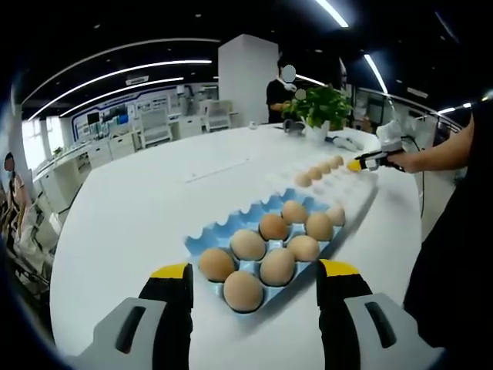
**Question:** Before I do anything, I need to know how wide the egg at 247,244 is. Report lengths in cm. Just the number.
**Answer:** 4.9

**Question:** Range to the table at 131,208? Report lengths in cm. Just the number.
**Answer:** 33.0

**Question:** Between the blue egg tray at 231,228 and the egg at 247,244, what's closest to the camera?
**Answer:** egg

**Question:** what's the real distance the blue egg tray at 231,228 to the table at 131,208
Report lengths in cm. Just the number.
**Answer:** 28.3

